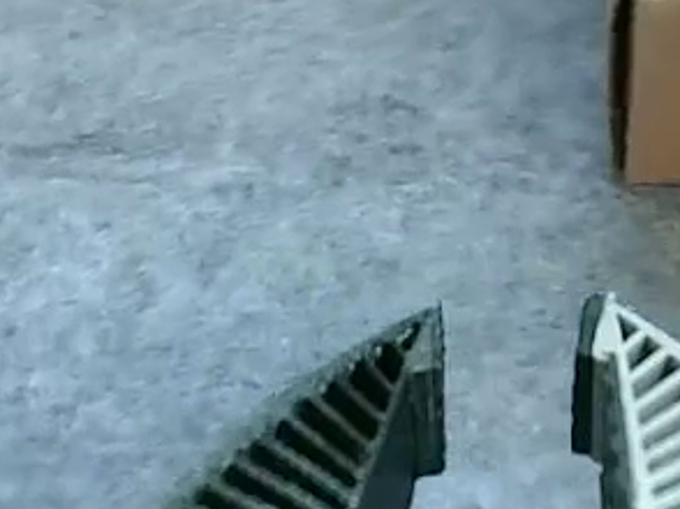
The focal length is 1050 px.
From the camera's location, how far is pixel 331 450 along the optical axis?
10.6 cm

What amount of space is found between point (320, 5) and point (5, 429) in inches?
4.05

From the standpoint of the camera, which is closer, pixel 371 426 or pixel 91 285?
pixel 371 426

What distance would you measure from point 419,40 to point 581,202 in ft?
0.167

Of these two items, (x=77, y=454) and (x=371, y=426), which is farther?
(x=77, y=454)

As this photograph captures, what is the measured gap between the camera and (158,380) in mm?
194

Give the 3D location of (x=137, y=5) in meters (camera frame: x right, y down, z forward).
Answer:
(-0.043, -0.054, 0.231)

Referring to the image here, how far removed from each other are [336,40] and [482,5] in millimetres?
32

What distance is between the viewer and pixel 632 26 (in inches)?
5.82

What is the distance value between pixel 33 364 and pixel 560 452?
9.5 cm

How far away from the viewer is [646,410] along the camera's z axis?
0.102m

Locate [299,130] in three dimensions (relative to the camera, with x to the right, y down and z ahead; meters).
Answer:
(-0.008, -0.025, 0.211)

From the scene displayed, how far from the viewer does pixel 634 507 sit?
90 millimetres

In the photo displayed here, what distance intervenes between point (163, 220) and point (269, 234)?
0.021 m

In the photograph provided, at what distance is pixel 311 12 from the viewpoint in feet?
0.736

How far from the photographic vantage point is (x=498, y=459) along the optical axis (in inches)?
6.94

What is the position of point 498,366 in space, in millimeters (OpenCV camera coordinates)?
(27, 20, 183)

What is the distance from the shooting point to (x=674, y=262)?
7.25 inches

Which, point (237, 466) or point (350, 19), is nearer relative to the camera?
point (237, 466)

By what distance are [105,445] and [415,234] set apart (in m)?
0.065

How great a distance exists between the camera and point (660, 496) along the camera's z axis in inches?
3.57
